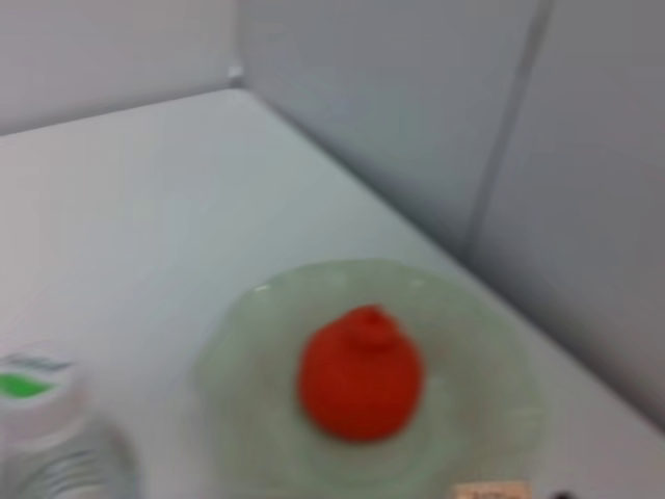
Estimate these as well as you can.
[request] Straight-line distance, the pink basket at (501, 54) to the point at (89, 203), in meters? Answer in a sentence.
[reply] The camera can't see the pink basket from here.
